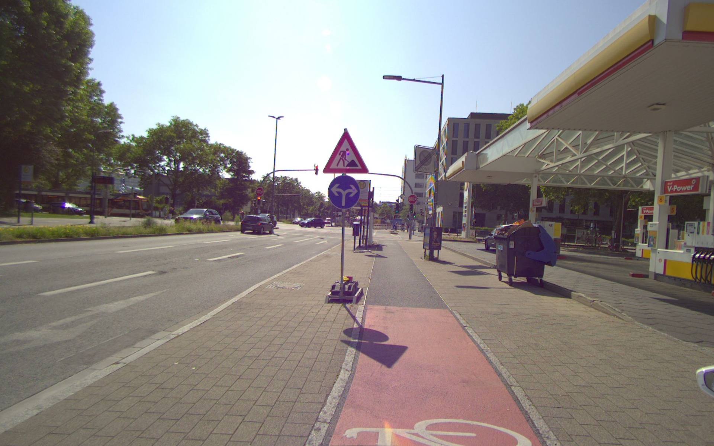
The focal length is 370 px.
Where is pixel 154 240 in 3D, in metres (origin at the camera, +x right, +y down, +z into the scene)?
(-8.63, 0.61, 15.42)

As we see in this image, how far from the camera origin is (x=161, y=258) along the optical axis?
11.0 meters

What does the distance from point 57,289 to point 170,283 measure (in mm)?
1790

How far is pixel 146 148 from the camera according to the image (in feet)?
217

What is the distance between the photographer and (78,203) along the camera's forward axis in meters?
56.5

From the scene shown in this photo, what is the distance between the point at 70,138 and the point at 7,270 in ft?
148

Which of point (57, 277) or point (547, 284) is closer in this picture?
point (57, 277)

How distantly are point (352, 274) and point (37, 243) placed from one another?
10145 millimetres

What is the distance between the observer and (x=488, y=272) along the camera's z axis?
10.8 metres

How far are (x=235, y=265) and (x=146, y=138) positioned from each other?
7459cm

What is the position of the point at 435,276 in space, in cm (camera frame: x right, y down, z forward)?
(196, 127, 947)

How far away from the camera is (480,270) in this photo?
11.1 meters

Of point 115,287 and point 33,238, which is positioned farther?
point 33,238

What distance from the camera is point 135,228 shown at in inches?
712

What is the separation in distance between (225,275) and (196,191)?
76580 millimetres

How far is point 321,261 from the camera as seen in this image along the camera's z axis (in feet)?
40.0

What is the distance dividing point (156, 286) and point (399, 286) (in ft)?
15.9

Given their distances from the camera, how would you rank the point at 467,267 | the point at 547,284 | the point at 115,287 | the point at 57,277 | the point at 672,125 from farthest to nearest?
the point at 672,125, the point at 467,267, the point at 547,284, the point at 57,277, the point at 115,287

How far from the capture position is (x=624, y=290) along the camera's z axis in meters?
8.76

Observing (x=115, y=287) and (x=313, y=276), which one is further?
(x=313, y=276)

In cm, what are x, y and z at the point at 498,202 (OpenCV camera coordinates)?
(2698, -437, 7112)

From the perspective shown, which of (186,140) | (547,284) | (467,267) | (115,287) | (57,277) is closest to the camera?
(115,287)

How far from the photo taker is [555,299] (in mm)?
7028
